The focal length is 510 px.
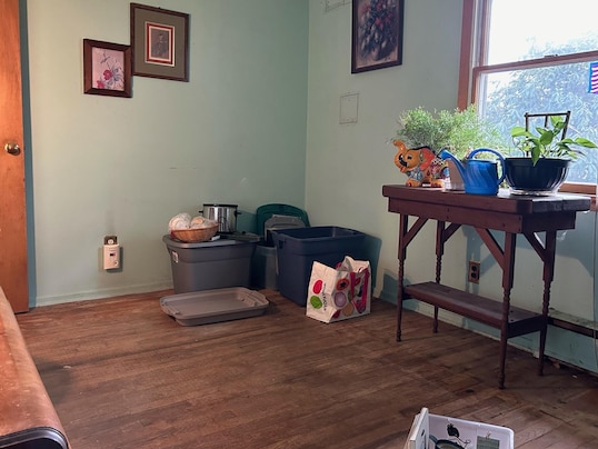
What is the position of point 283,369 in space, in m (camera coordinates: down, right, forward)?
(0.65, -0.07, 2.32)

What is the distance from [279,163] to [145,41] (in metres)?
1.28

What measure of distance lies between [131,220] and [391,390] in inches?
83.1

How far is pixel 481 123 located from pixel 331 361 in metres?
1.36

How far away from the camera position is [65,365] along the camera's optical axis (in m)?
2.33

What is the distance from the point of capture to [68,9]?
3.07 meters

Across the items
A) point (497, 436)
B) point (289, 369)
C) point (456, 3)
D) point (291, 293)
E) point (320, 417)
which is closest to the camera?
point (497, 436)

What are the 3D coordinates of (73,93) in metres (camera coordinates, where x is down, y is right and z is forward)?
(-0.79, -1.37, 3.16)

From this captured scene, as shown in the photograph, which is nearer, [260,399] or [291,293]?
[260,399]

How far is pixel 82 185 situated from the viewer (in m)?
3.25

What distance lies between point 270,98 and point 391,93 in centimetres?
102

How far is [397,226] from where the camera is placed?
328 cm

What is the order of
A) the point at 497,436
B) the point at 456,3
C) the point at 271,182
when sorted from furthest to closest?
the point at 271,182 → the point at 456,3 → the point at 497,436

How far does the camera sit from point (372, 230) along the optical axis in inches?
137

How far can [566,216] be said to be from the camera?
2.11 metres

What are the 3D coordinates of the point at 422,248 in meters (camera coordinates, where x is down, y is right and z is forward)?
(0.15, 0.76, 3.13)

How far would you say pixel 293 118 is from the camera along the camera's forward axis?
399 cm

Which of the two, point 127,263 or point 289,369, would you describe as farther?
point 127,263

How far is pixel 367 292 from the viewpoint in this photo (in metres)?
3.08

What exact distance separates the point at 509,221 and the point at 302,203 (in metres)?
2.31

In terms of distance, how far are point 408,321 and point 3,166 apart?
2.44m

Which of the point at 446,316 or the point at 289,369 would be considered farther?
the point at 446,316

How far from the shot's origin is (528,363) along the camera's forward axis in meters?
2.40
